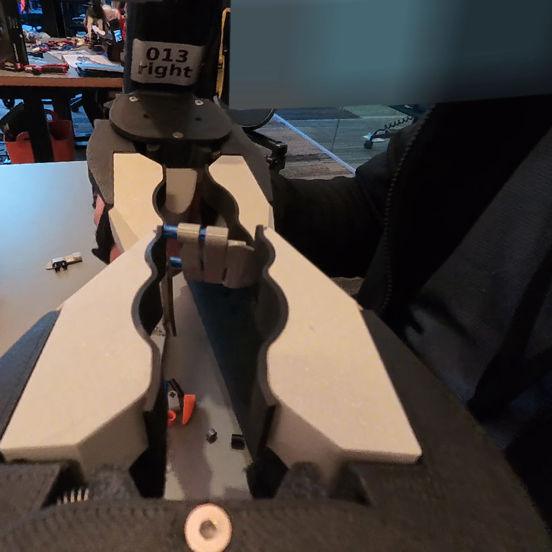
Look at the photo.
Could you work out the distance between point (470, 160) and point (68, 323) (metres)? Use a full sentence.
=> The estimated distance from point (68, 323) to point (470, 160) is 0.281 m.
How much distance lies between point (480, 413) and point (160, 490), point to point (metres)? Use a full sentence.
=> Measured in 3D, the distance from point (480, 413) to point (160, 490) is 0.204 m.
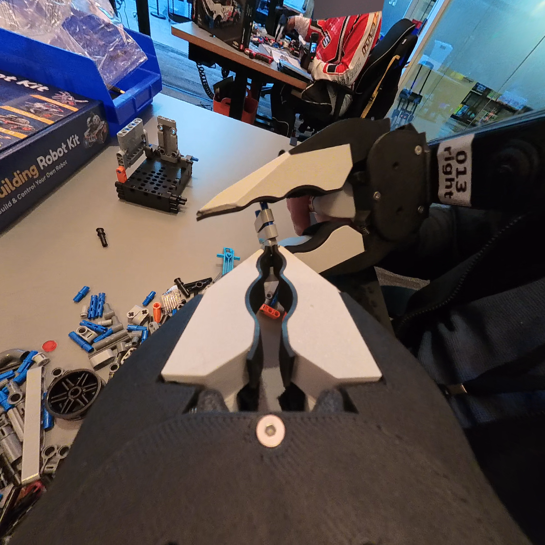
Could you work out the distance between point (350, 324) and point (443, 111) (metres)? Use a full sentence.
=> The estimated distance from point (443, 111) to point (350, 324) is 4.630 m.
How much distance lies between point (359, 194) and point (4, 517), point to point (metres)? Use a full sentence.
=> Measured in 3D, the distance from point (359, 194) to point (4, 517) is 0.283 m.
